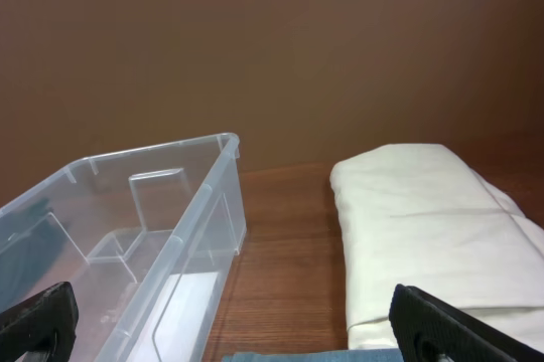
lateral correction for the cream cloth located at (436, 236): right
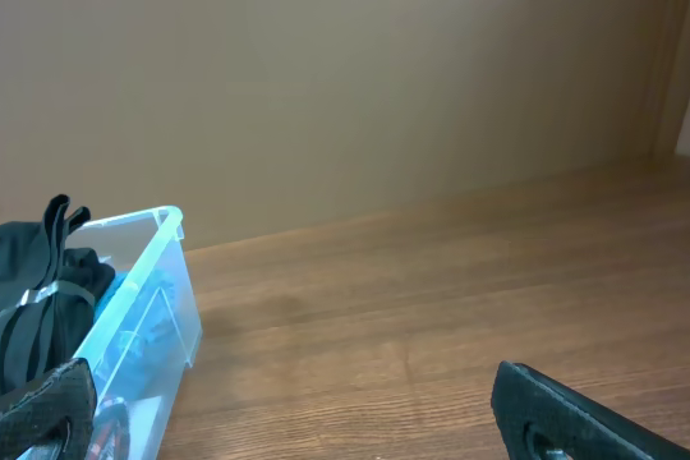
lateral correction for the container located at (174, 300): left
